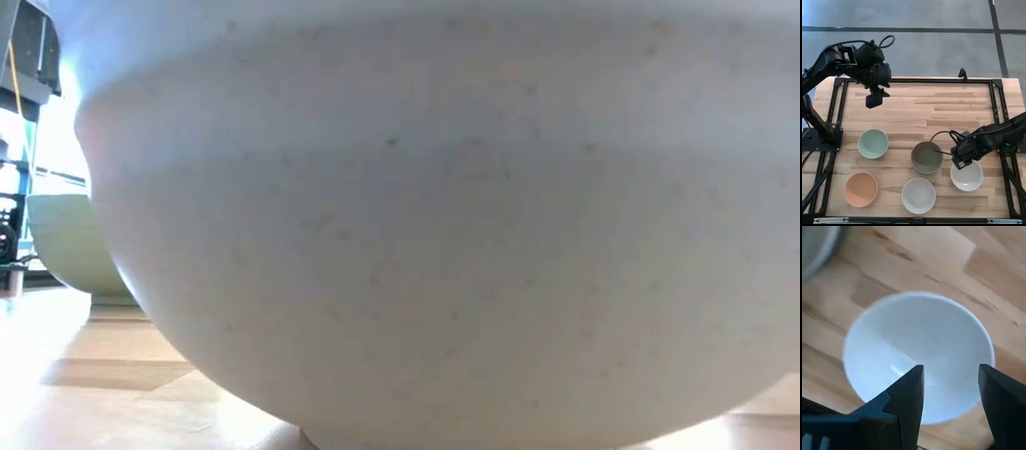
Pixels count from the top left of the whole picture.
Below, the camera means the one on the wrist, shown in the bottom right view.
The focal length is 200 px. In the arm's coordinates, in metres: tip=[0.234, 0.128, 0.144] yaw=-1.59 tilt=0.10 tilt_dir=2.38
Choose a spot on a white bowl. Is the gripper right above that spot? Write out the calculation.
White bowl: at (917, 350)
Going straight down, the gripper lands at: (952, 310)
Error right in the picture ≈ -0.041 m
Error up in the picture ≈ -0.059 m
Picture right, in the arm's axes = (cos(yaw), sin(yaw)) = (cos(-1.59), sin(-1.59)) = (-0.019, -1.000)
Picture up, in the arm's axes = (-sin(yaw), cos(yaw)) = (1.000, -0.019)
Move = error right × picture right + error up × picture up = -0.041 × (-0.019, -1.000) + (-0.059) × (1.000, -0.019) = (-0.058, 0.042) m
Target = tip + move = (0.234, 0.128) + (-0.058, 0.042) = (0.176, 0.170) m
Length of the move = √((-0.058)² + 0.042²) = 0.072 m
Lined up (within 0.02 m)? 0.072 ≥ 0.02, so no
